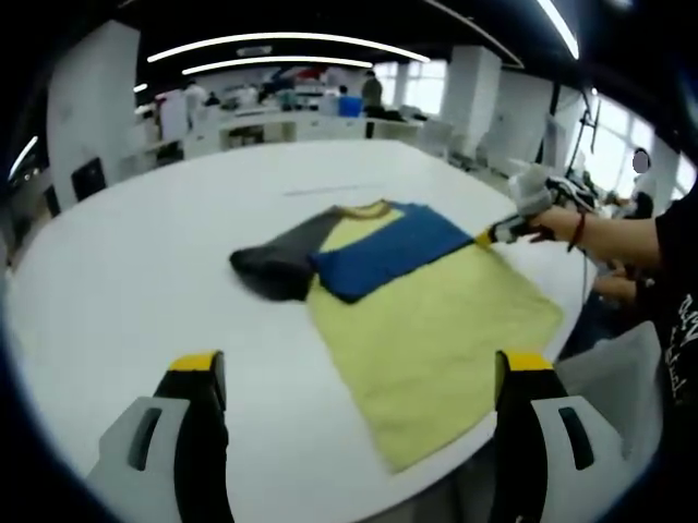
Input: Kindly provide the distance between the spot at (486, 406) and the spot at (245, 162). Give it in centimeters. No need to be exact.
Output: 90 cm
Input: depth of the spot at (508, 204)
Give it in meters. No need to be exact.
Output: 0.66 m
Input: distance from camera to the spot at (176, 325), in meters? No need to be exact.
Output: 0.22 m
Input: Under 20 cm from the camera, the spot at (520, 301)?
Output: no
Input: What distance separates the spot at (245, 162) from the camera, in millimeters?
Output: 711 mm
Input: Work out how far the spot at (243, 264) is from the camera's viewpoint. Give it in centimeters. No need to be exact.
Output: 29 cm
